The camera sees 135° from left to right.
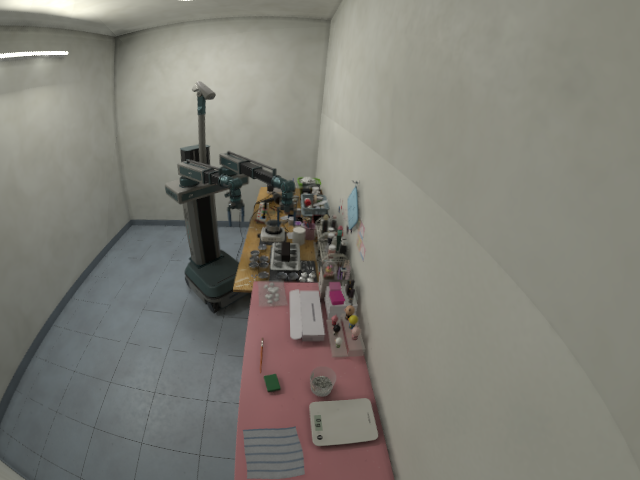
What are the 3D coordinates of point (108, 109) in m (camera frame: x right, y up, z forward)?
(-2.533, 1.563, 2.275)

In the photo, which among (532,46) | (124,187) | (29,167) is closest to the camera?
(532,46)

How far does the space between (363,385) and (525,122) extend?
0.968m

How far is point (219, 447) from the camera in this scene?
1183 millimetres

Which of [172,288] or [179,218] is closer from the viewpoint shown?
[172,288]

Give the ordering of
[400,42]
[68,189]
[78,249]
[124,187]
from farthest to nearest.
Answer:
[124,187] → [78,249] → [68,189] → [400,42]

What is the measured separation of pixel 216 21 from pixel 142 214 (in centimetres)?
264.3

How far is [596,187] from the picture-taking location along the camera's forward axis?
0.619 ft

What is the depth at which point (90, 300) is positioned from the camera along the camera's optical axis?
1940 mm

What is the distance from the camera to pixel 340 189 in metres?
1.688

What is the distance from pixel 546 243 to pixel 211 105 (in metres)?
3.181

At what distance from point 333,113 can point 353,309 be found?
1.589 m

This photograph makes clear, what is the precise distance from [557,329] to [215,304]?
7.293ft

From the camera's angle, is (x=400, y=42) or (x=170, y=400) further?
(x=170, y=400)

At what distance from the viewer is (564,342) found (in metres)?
0.223

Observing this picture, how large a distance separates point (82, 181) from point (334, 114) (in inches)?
105.16

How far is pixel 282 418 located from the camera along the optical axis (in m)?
0.775

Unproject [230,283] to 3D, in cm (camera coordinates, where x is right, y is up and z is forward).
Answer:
(-74.2, -36.1, 214.3)

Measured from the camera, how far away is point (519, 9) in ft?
0.762

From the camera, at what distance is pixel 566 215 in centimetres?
23.8

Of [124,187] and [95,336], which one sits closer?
[95,336]

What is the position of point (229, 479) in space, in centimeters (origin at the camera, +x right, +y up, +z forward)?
(-49.9, -132.2, 102.0)

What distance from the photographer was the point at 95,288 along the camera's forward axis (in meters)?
2.088
